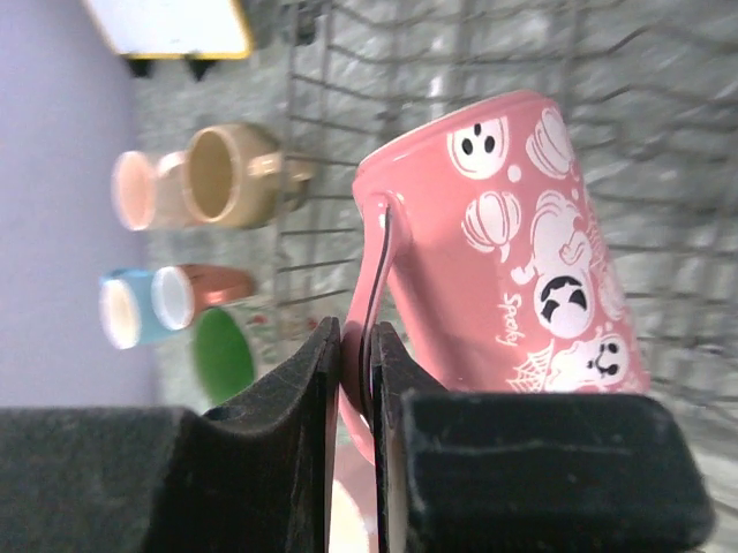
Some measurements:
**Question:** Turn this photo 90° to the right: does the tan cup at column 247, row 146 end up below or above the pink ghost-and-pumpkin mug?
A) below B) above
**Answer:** B)

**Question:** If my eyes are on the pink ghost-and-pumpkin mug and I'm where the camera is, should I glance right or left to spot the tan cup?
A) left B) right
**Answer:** A)

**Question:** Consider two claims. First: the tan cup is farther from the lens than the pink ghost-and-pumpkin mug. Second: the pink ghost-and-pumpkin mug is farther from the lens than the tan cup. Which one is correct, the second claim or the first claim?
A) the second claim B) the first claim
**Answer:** B)

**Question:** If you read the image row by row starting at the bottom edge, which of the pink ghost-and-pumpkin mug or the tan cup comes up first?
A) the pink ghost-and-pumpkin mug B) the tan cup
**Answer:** A)

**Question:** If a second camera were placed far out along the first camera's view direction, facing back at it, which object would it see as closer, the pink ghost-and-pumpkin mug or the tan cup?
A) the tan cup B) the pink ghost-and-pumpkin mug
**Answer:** A)

